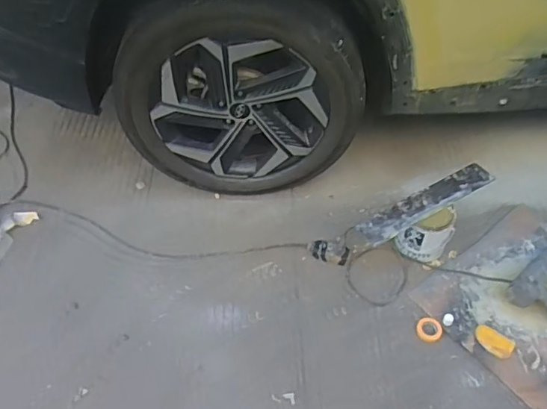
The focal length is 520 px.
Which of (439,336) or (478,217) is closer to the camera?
(439,336)

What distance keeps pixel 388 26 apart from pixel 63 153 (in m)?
1.231

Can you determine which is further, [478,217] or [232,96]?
[478,217]

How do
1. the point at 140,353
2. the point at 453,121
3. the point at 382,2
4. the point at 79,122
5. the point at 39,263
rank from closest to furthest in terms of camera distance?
the point at 382,2, the point at 140,353, the point at 39,263, the point at 453,121, the point at 79,122

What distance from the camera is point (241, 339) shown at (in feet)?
4.587

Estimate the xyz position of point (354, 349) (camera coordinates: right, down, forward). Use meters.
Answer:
(0.214, 0.384, 1.375)

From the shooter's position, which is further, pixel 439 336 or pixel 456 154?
pixel 456 154

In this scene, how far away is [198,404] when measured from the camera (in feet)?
4.203

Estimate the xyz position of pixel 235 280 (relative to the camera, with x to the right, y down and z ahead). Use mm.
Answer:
(-114, 224, 1534)

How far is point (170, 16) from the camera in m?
1.276

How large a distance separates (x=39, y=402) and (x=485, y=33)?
1.433m

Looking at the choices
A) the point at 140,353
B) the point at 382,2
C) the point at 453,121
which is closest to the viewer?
the point at 382,2

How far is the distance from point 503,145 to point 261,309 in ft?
3.486

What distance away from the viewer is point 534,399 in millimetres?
1292

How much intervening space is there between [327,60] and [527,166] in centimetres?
95.4

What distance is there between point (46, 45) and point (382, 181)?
1089 millimetres

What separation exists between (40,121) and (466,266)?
1.587m

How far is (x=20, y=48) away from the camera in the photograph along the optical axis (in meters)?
1.426

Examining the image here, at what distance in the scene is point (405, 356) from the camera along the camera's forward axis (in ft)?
4.509

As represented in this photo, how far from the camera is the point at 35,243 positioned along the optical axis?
1625 mm

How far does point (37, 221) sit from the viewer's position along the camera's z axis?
1.677 metres

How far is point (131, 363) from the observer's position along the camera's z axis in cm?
136.5

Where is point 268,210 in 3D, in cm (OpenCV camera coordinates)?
(-1.6, 2.1, 169.0)
